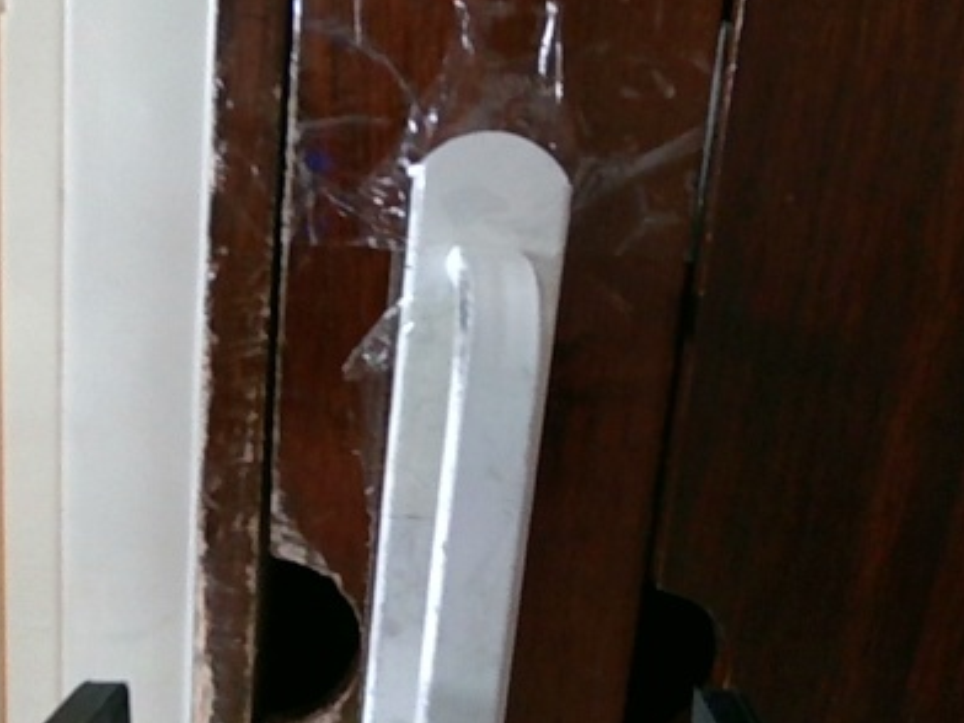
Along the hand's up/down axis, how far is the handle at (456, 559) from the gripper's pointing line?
Up by 1.6 cm.
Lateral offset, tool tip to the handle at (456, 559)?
Right by 0.9 cm.
